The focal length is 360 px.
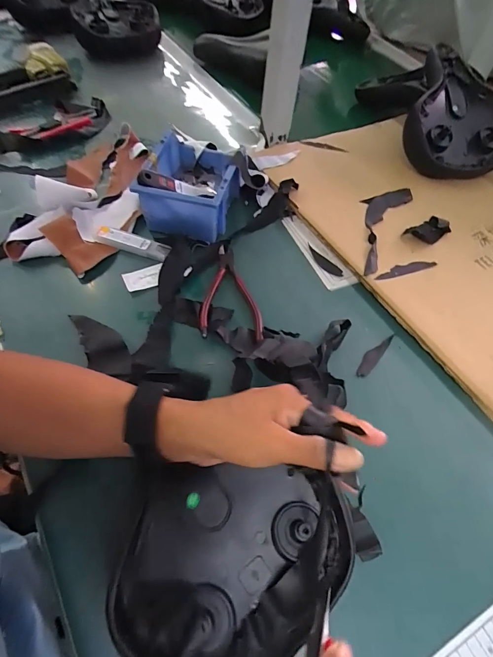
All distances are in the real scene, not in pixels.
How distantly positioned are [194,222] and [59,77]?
516 millimetres

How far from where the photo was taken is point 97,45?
0.805 metres

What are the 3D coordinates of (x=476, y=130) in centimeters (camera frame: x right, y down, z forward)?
(40.9, -35.2, 63.9)

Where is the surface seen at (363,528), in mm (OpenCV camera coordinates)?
(104, 178, 321)

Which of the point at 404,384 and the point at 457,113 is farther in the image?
the point at 457,113

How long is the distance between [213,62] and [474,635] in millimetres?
1045

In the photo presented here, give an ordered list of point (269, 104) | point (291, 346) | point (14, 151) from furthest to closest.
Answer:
1. point (269, 104)
2. point (14, 151)
3. point (291, 346)

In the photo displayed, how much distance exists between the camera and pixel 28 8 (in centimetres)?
86.0

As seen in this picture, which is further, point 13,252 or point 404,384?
point 13,252

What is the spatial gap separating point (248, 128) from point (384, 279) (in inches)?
16.97

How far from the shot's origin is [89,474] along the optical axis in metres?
0.318

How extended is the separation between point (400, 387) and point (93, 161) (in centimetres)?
59.2

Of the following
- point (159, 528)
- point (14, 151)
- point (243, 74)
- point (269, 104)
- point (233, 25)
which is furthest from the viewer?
point (233, 25)

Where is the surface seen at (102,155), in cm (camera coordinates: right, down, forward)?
(-24.7, -29.7, 61.8)

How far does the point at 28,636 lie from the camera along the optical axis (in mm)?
301

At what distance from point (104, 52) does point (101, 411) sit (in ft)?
2.982

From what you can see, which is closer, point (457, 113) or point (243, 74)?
point (457, 113)

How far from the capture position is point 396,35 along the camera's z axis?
3.100ft

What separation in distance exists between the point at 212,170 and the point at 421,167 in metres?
0.364

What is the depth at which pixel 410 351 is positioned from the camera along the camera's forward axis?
0.447m

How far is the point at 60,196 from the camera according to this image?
527 mm

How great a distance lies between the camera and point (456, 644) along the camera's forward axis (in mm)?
295

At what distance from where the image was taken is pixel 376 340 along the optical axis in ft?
1.477
